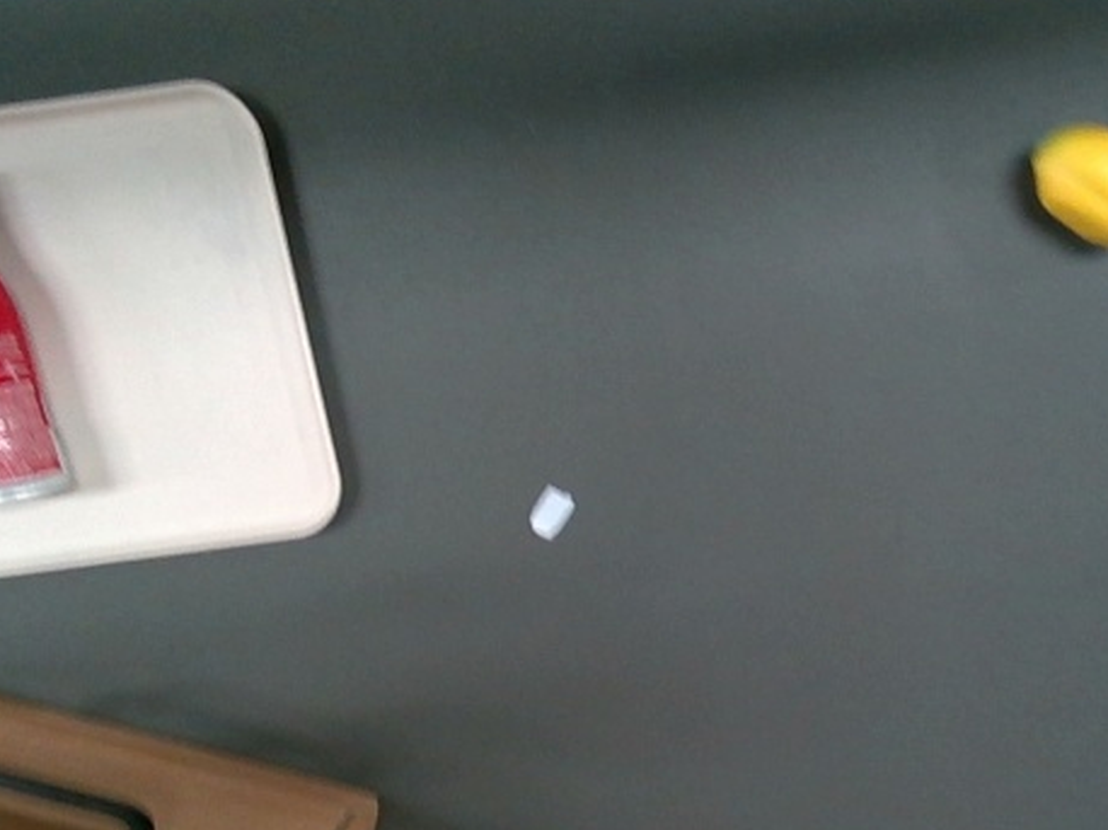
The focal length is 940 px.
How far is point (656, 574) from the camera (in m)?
0.61
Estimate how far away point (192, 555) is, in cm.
60.6
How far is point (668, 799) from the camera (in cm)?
65.7
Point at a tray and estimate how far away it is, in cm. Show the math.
Pixel: (124, 216)
Edges: (64, 99), (124, 560)
Size in the image = √((124 - 64)² + (560 - 99)²) = 465 px
Actual size ≈ 27.7 cm
Depth = focal length · actual size / size in the image = 940 · 27.7 / 465 = 56.0 cm
